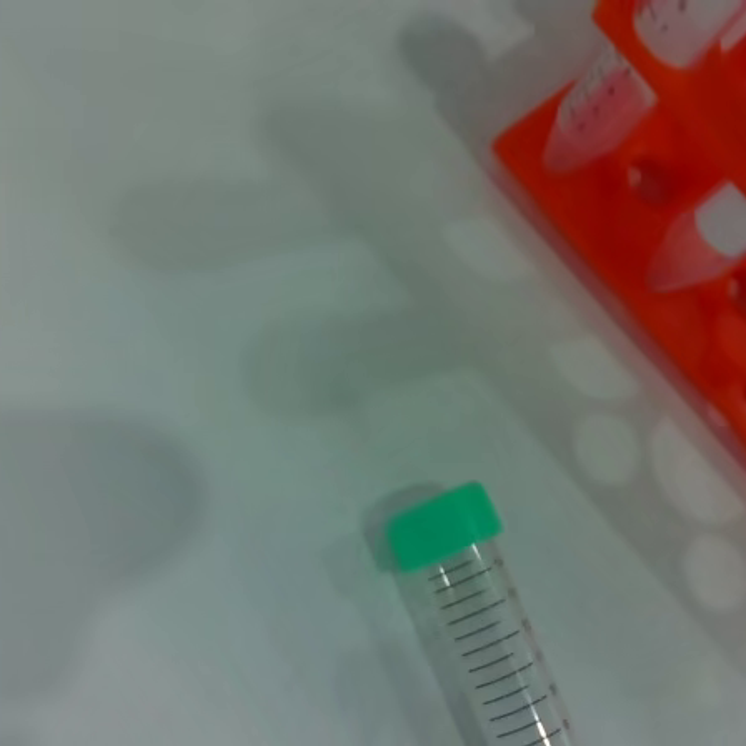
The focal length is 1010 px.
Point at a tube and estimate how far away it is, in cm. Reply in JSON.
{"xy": [482, 675], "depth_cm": 18.9}
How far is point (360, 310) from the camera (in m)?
0.211
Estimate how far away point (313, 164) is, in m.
0.218
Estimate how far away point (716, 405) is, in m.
0.230
